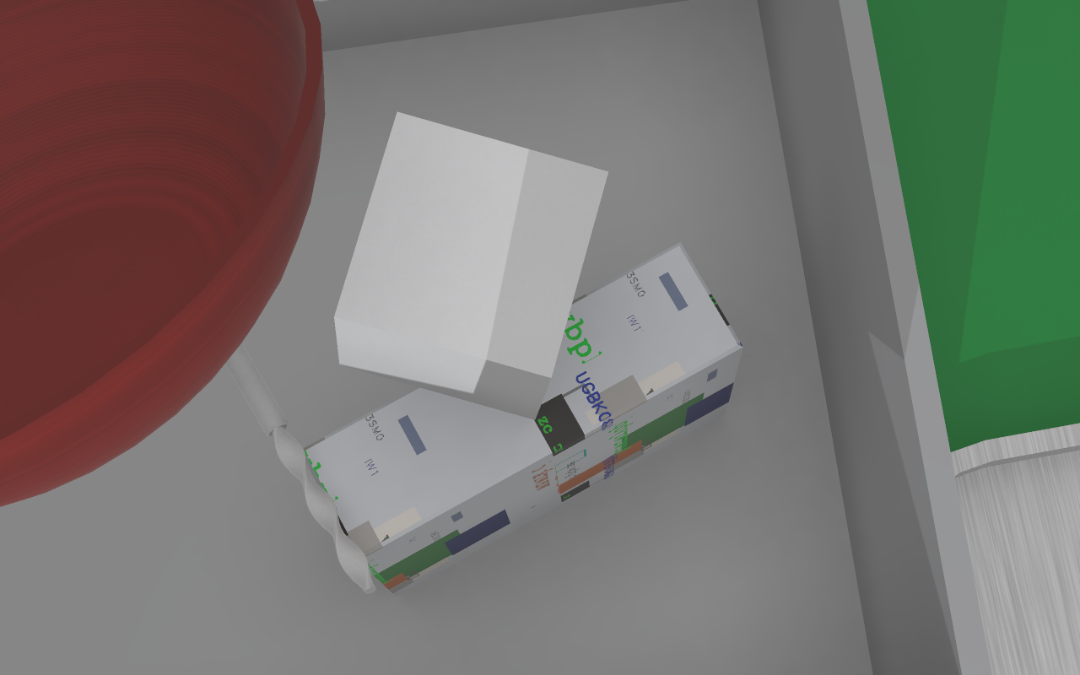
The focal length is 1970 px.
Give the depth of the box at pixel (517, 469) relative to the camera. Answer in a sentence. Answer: The range from the camera to the box at pixel (517, 469) is 0.410 m.
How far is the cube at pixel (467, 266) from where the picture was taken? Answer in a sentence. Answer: Looking through the camera, the cube at pixel (467, 266) is about 0.375 m away.
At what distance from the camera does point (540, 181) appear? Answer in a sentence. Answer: From the viewpoint of this photo, point (540, 181) is 0.379 m away.
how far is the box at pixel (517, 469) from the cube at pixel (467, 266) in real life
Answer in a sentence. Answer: The real-world distance between the cube at pixel (467, 266) and the box at pixel (517, 469) is approximately 0.055 m.
